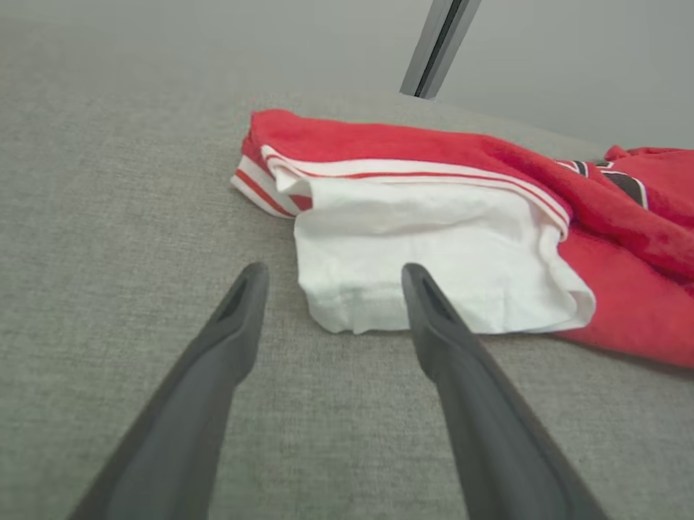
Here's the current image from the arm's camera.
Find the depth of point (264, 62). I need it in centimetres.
In this image, the depth of point (264, 62) is roughly 29.1 cm.
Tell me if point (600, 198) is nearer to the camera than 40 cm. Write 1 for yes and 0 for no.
1
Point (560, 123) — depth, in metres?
Seen from the camera, point (560, 123) lies at a depth of 0.669 m.
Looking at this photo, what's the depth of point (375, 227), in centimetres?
From where the picture was taken, point (375, 227) is about 14.0 cm away.
